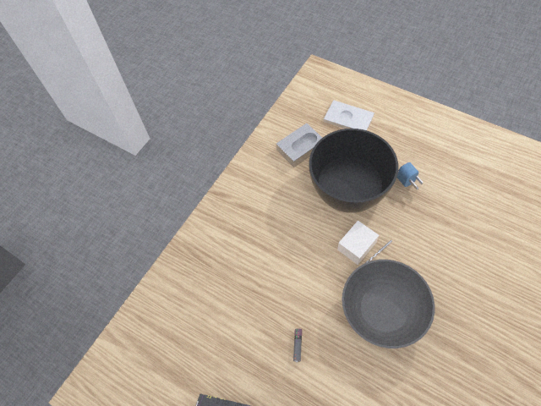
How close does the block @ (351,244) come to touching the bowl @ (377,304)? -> Roughly 15 mm.
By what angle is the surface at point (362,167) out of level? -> Roughly 0 deg.
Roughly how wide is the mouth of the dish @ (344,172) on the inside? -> Roughly 131 mm.
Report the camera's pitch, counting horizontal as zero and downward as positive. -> Roughly 61 deg.
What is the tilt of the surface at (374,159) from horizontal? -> Roughly 71 deg.
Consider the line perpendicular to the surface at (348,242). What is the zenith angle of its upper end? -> Roughly 1 deg.
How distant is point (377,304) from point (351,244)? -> Roughly 94 mm.
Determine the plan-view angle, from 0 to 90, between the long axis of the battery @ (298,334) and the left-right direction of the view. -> Roughly 85 deg.
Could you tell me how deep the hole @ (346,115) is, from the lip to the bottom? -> Roughly 5 mm.
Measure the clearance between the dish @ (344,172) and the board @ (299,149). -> Roughly 22 mm.
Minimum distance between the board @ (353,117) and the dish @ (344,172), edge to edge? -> Roughly 45 mm.
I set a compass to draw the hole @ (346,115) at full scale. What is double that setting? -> Roughly 23 mm.
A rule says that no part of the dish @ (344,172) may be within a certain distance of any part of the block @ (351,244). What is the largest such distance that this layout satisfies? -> Roughly 17 mm.
